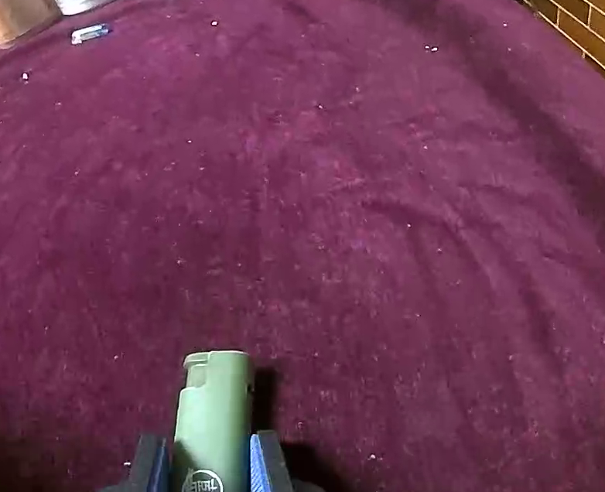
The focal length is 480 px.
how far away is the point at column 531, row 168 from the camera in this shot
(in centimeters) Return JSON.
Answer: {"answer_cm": 17.6}
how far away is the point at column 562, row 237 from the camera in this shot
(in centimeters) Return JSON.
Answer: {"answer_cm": 15.4}
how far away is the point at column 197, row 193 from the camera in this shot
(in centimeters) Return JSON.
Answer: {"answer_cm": 19.4}
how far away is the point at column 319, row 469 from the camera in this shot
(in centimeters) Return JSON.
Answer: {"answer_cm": 11.8}
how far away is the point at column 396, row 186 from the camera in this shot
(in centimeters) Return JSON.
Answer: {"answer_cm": 18.0}
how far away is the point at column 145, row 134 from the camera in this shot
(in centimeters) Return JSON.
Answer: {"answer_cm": 23.0}
